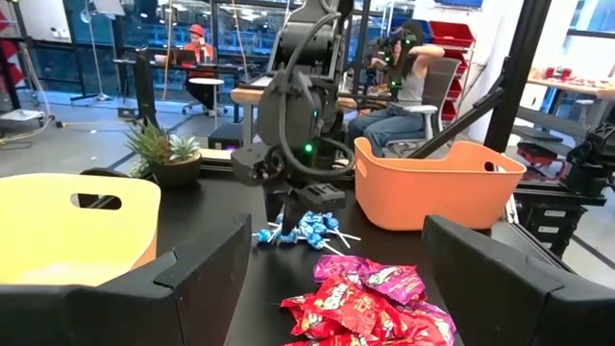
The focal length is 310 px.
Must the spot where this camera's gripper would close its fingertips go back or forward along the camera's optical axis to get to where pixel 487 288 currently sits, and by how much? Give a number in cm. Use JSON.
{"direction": "back", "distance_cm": 3.6}

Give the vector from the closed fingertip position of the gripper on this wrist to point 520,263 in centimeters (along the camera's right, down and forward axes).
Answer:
(3.7, 0.1, -4.1)

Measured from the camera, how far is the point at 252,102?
193.9 cm

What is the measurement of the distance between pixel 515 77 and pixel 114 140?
353.9cm

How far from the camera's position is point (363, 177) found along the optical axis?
547mm

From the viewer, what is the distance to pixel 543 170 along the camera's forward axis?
278.3 centimetres

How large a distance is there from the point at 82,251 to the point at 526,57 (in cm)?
80.1

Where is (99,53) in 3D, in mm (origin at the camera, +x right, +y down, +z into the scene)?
(-2619, -1524, 3819)

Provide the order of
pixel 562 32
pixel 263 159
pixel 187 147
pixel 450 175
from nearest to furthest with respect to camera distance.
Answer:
pixel 263 159 < pixel 450 175 < pixel 187 147 < pixel 562 32

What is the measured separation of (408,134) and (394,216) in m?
2.08

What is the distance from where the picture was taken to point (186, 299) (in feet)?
0.21

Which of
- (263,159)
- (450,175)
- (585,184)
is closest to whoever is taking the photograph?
(263,159)

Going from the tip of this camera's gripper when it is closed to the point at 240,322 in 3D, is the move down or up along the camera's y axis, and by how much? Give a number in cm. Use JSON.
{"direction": "down", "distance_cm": 13.9}

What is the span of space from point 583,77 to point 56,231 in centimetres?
367.1

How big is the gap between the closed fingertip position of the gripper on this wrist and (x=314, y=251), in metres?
0.36

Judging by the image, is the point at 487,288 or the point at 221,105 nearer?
the point at 487,288

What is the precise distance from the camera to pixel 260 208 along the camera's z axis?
56.6 cm

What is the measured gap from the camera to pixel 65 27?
144.15 inches

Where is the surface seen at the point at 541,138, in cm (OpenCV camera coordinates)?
(211.8, -34.3, 282.8)

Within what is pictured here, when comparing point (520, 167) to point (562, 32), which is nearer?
point (520, 167)

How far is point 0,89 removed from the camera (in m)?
3.44

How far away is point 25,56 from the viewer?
352.1 cm

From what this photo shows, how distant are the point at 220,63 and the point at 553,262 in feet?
13.05

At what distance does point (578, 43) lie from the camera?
3.38 meters

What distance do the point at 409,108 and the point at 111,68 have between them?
3.71 m

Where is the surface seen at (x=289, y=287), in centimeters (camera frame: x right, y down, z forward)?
(-2.6, 13.9, 38.8)

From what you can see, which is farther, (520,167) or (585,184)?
(585,184)
